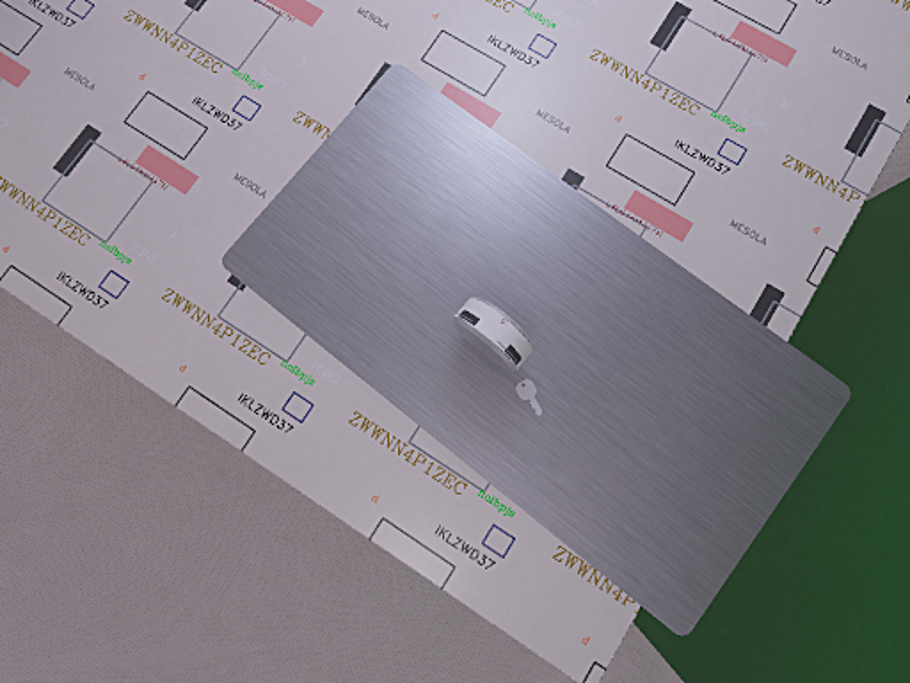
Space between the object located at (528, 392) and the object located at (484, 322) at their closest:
2.5 centimeters
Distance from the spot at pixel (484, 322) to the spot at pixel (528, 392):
11.4 centimeters
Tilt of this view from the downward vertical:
9 degrees
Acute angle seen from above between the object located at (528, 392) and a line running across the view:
62 degrees
